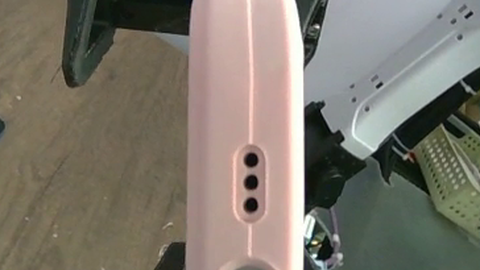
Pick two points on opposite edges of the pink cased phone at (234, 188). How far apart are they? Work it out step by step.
Physical size ≈ 1.3 cm
Opposite edges: (188, 188), (302, 190)
Size in the image = √((302 - 188)² + (190 - 188)²) = 114 px
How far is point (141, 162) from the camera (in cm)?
56.3
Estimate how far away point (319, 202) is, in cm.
57.1
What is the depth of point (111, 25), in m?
0.276
